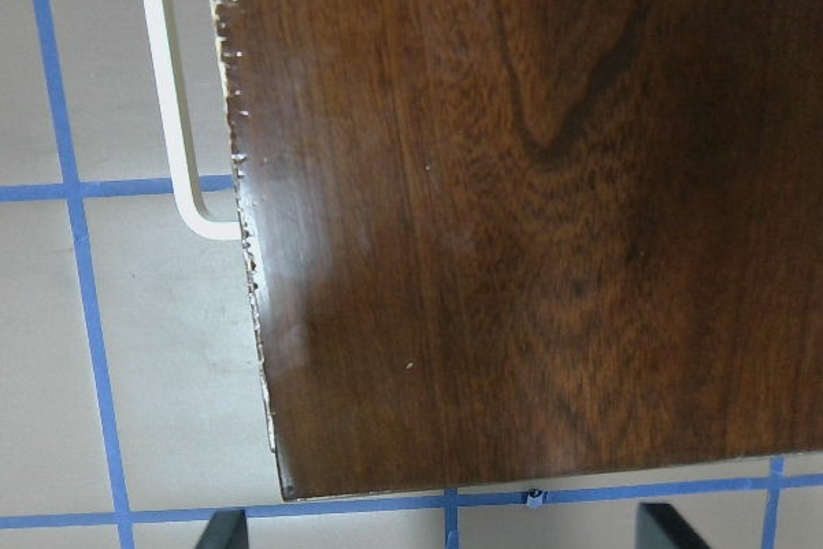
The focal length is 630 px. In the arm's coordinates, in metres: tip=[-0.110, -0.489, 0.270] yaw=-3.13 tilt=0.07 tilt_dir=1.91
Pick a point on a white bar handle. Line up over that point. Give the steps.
White bar handle: at (169, 99)
Where the gripper would land: (419, 416)
Error right in the image ~ -0.097 m
Error up in the image ~ 0.119 m
Image right, in the arm's axes = (cos(yaw), sin(yaw)) = (cos(-3.13), sin(-3.13)) = (-1.000, -0.012)
Image up, in the arm's axes = (-sin(yaw), cos(yaw)) = (0.012, -1.000)
Move = error right * image right + error up * image up = -0.097 * (-1.000, -0.012) + 0.119 * (0.012, -1.000) = (0.098, -0.118) m
Target = tip + move = (-0.110, -0.489) + (0.098, -0.118) = (-0.012, -0.607) m
Length of the move = sqrt(0.098**2 + (-0.118)**2) = 0.153 m
Lined up before moving (within 0.02 m)? 0.153 >= 0.02, so no
